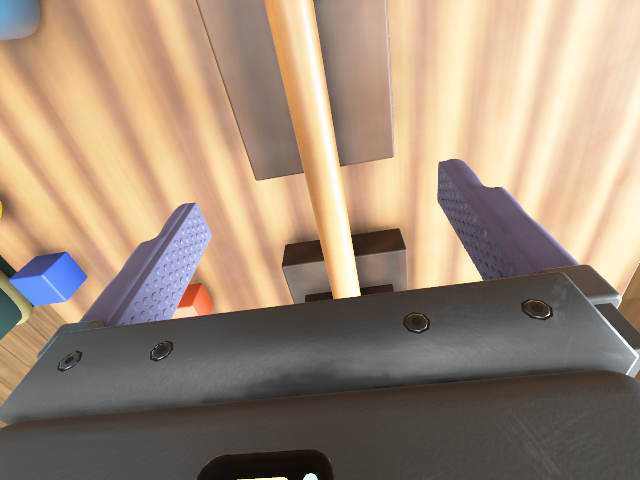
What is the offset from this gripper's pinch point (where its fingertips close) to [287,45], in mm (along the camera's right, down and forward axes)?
(-15, -80, 11)

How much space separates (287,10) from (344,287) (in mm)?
185

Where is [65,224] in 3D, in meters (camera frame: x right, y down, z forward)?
(-0.264, -0.016, 0.334)

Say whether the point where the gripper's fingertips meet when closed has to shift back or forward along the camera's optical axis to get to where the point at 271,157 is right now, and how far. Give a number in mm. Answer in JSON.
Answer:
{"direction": "forward", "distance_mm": 69}

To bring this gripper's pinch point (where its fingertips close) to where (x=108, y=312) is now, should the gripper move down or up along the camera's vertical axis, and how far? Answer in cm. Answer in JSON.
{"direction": "down", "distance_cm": 4.0}

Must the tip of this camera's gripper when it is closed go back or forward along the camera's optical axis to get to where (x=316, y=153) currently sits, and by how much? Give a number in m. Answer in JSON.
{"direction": "forward", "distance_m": 0.042}

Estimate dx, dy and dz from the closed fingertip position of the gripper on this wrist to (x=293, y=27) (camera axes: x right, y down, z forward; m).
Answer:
(-0.011, -0.085, 0.005)

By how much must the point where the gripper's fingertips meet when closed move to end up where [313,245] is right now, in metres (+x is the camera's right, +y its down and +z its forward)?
(-0.005, 0.024, 0.176)

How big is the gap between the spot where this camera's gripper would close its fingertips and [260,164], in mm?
89

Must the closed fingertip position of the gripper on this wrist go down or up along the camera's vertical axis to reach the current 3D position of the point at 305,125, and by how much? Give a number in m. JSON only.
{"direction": "up", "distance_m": 0.048}

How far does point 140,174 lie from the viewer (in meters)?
0.300

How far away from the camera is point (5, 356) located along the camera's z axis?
180.5 cm

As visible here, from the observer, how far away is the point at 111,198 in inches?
12.41

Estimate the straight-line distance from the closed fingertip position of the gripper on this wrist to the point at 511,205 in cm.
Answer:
8.0

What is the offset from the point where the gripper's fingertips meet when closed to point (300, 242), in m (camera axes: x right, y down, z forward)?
(-0.019, 0.021, 0.185)

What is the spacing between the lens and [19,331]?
5.488 feet

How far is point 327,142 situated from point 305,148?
0.045 ft

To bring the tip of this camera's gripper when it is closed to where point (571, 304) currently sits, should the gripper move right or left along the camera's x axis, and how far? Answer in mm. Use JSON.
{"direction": "right", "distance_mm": 46}

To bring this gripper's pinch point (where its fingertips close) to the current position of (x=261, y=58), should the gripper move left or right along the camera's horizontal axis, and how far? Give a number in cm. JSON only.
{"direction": "left", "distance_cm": 3.2}
